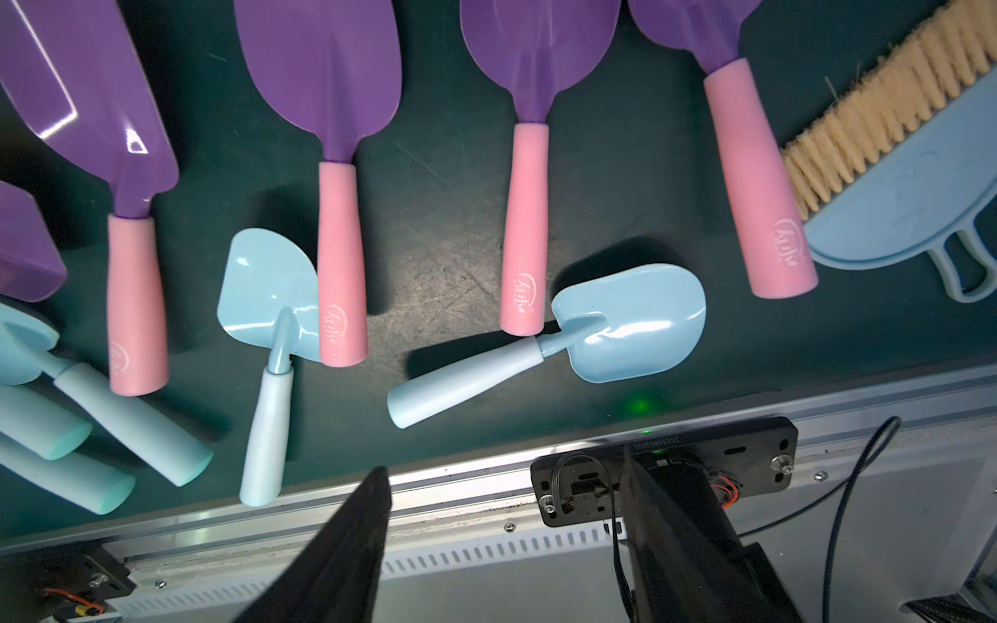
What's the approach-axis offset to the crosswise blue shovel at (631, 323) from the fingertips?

In the pointing direction, the distance still to close between the jaws and the crosswise blue shovel at (631, 323) is 12.4 cm.

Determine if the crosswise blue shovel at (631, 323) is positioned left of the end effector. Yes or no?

No

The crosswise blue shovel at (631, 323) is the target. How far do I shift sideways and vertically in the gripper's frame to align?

To line the gripper up with the crosswise blue shovel at (631, 323) in its own frame, it should move 8.0 cm to the right and 2.3 cm down.

